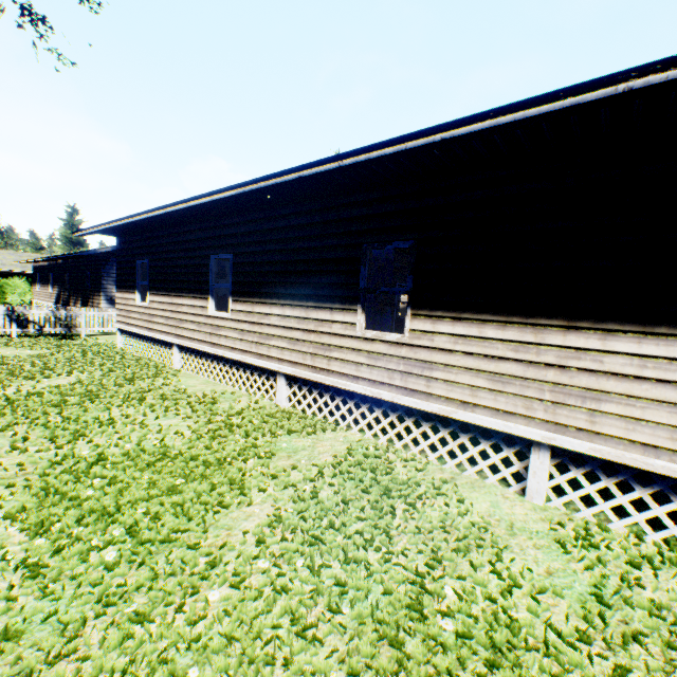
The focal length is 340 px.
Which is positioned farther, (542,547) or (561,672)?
(542,547)

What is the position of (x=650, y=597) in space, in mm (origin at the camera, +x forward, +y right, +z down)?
(3002, 2763, 2294)

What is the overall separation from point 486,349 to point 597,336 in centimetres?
123

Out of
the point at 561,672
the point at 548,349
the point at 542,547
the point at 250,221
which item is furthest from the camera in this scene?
the point at 250,221

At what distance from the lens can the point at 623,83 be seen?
8.98 feet

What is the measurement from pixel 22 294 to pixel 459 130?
144 ft

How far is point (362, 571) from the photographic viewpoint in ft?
10.2

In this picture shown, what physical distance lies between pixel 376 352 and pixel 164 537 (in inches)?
151

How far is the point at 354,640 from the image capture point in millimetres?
2475

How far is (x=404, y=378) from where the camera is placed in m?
5.50

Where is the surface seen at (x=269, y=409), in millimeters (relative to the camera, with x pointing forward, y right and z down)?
(7109, -1455, 1500)

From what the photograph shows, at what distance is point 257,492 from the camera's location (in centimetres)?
424

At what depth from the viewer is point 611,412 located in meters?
3.84

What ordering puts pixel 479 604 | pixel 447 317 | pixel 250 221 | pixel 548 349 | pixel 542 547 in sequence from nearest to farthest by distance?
pixel 479 604, pixel 542 547, pixel 548 349, pixel 447 317, pixel 250 221

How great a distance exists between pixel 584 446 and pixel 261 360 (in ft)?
20.1

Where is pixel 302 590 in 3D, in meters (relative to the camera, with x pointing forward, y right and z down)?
(2.80, -0.30, 2.09)

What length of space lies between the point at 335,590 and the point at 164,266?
10.7 meters

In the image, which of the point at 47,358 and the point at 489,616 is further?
the point at 47,358

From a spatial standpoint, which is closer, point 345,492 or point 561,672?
point 561,672

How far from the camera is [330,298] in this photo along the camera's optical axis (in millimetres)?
6438

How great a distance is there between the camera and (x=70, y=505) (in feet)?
12.1

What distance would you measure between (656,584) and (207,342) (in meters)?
9.26

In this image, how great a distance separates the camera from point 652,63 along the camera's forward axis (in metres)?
2.57
